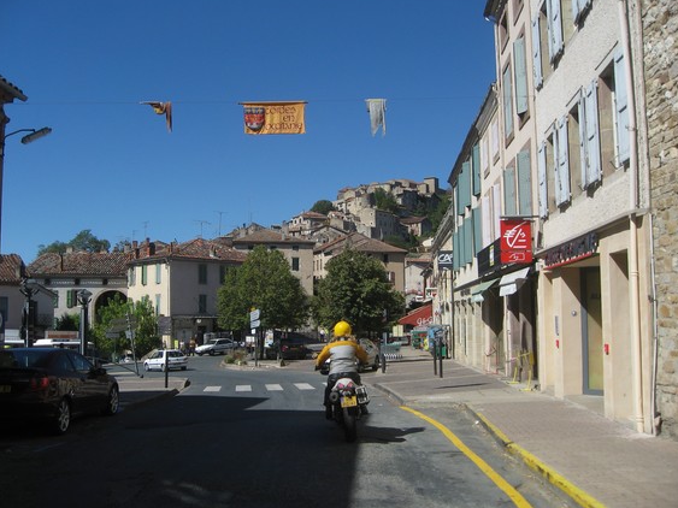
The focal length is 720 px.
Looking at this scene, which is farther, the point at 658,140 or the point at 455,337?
the point at 455,337

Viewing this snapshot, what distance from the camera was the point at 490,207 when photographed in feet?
75.2

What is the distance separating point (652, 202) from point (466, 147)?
18984 millimetres

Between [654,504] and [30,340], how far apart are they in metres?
19.8

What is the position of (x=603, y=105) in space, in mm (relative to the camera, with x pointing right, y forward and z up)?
(4139, 11270, 2323)

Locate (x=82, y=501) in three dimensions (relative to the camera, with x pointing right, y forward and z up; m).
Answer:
(-2.39, 6.65, -2.31)

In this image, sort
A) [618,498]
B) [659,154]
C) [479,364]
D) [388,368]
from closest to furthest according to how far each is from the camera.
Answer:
[618,498], [659,154], [479,364], [388,368]

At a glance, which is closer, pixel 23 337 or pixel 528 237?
pixel 528 237

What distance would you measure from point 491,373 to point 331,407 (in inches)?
552

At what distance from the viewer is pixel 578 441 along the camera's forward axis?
9.17 metres

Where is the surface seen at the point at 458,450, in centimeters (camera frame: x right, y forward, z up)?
(154, 924, -254)

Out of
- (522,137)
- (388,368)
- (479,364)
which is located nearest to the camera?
(522,137)

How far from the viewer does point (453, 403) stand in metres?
15.0

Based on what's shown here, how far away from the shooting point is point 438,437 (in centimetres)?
1037

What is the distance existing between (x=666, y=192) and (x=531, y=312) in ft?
32.0

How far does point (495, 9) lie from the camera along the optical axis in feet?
68.8

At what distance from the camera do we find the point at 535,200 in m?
16.6

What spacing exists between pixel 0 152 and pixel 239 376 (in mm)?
17480

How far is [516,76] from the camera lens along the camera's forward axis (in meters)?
17.8

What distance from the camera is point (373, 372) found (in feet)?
102

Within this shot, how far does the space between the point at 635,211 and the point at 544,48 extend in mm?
6898

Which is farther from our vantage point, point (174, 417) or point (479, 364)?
point (479, 364)

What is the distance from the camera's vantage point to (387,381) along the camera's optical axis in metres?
24.0
